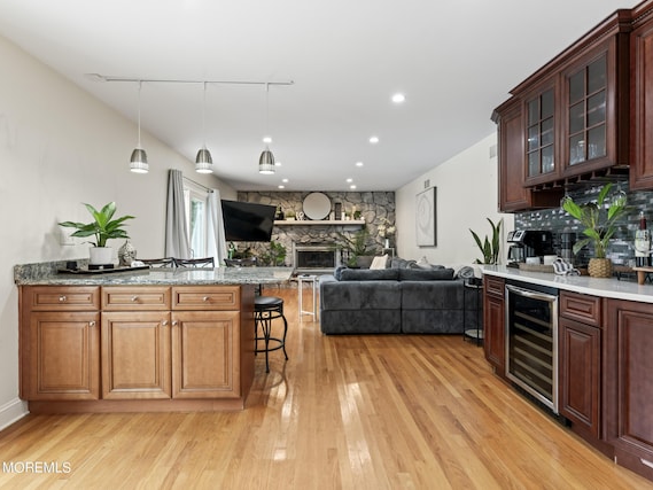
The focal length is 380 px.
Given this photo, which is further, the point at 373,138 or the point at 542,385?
the point at 373,138

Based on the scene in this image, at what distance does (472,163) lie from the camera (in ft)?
17.2

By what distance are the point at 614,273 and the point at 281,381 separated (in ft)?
8.52

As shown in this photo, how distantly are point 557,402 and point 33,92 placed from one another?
4.04 m

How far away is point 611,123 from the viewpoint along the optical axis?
2293mm

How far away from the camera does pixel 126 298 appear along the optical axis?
2494 millimetres

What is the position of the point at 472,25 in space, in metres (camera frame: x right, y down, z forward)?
(0.88, -1.32, 2.28)

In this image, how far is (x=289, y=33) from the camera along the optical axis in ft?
7.72

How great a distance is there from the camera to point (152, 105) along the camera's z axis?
3.57 m

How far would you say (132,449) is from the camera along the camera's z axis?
2.09 m

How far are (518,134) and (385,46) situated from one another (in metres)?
1.60

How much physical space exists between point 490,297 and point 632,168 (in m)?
1.40

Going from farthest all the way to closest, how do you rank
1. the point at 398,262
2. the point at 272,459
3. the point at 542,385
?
the point at 398,262 → the point at 542,385 → the point at 272,459

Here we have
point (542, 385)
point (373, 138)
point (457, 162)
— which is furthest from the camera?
point (457, 162)

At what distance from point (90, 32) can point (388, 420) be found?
3.06m

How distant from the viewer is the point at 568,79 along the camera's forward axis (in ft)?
8.78

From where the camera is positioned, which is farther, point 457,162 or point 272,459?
point 457,162

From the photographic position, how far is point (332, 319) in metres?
4.52

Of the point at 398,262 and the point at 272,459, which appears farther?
the point at 398,262

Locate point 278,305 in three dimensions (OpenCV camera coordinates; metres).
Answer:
(-0.43, 0.54, 3.33)

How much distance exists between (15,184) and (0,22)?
3.13 ft

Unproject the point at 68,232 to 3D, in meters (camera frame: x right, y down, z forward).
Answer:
(-2.07, -0.10, 3.00)

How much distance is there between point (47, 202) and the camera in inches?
109
